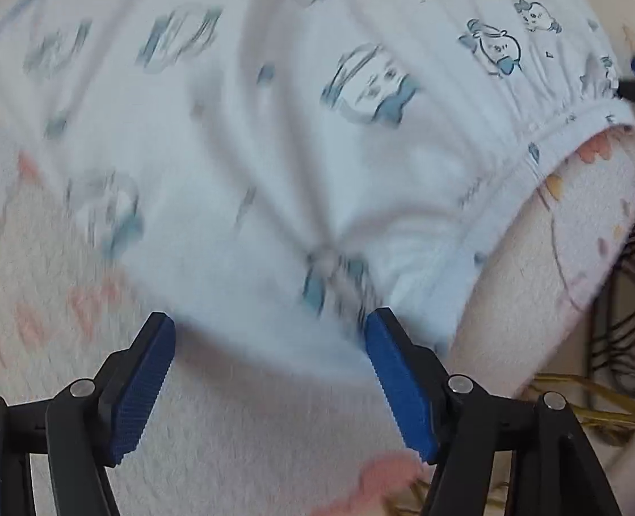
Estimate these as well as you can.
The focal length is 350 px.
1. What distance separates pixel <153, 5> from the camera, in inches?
Estimated at 4.8 inches.
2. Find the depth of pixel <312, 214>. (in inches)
Around 4.9 inches.
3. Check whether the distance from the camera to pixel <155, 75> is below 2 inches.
No.
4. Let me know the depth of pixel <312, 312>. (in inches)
About 4.9 inches.
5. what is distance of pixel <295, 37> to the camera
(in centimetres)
I'd estimate 12.9 centimetres.
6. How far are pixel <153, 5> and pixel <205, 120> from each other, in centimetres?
That's roughly 7.9 centimetres.
